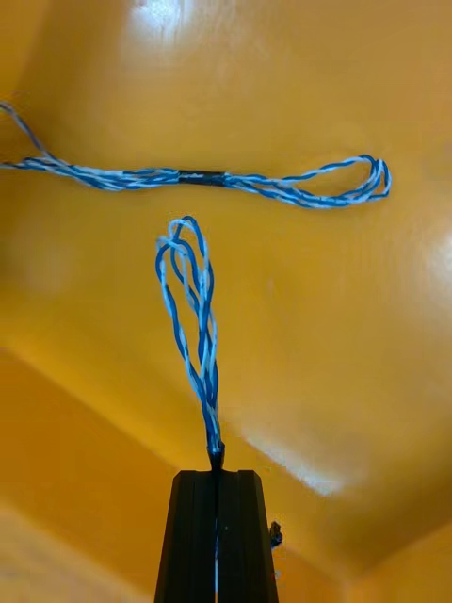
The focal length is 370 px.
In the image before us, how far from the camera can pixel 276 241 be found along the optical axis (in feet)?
0.536

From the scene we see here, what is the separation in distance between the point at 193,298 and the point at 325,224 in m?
0.068

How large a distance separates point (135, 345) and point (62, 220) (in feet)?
0.232

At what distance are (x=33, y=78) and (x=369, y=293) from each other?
171 millimetres

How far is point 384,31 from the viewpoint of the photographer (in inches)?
5.21

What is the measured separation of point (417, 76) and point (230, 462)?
0.658 ft

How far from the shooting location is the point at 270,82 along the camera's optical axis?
14.3cm

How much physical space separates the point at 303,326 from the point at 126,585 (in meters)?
0.140

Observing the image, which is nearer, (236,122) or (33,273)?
(236,122)

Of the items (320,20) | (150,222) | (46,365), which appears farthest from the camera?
(46,365)

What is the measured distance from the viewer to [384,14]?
0.131 m

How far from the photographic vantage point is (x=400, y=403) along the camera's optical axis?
0.594 feet

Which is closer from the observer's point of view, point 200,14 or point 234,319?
point 200,14

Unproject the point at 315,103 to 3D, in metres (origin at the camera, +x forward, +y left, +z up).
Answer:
(0.143, -0.038, 0.077)

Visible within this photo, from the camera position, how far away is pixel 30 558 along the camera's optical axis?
6.41 inches

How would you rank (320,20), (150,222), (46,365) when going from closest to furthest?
(320,20), (150,222), (46,365)

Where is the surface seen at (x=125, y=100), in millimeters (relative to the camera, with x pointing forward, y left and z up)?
(153, 38, 83)

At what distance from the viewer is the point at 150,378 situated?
0.652 feet

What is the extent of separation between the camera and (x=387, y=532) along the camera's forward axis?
0.209 meters

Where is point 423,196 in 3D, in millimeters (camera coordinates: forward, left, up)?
(148, -83, 42)

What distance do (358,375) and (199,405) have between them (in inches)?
3.27

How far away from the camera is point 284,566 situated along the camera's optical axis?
0.217 meters

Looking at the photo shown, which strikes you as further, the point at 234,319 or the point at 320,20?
the point at 234,319
